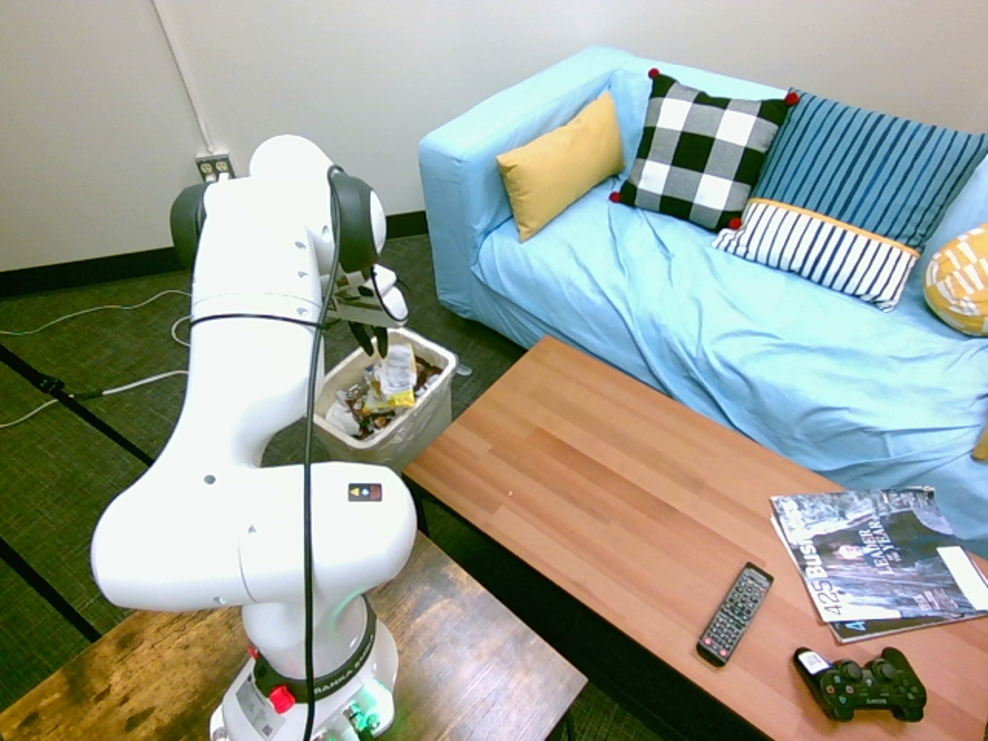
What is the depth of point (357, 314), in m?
1.197
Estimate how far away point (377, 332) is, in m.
1.218
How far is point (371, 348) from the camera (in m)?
1.275
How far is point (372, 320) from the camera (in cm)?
118.7
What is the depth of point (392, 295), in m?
1.139
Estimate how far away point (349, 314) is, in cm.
120.8
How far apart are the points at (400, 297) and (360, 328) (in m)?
0.137
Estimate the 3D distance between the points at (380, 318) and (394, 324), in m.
0.032
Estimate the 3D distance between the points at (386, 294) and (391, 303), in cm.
1.9
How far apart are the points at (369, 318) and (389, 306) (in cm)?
7.9
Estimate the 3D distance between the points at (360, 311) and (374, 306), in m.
0.042
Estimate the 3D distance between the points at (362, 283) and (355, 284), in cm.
1.1
